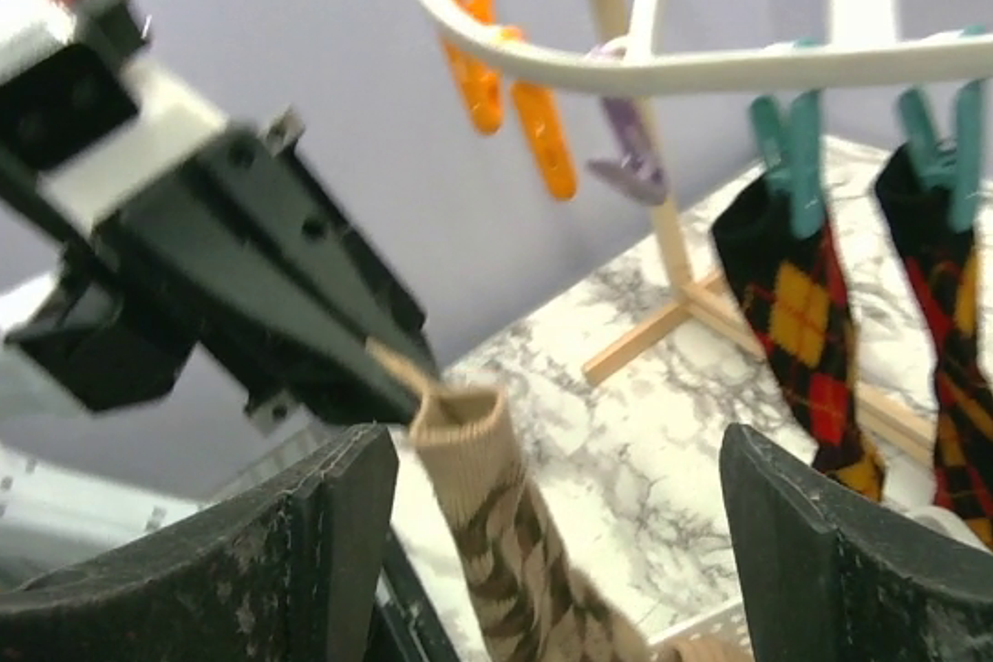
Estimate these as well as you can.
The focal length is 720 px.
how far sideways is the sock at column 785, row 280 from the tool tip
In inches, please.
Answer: 3.6 right
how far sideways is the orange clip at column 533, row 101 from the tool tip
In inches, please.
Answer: 0.5 left
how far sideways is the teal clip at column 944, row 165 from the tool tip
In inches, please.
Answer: 5.7 right
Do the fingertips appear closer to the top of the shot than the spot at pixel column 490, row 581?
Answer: yes
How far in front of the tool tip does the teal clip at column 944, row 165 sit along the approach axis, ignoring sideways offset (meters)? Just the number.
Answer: 0.145
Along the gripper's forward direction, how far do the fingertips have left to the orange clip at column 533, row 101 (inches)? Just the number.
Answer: 7.7
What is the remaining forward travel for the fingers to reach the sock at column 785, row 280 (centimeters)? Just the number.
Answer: 13.5
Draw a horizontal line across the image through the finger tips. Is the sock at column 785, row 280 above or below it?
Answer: above
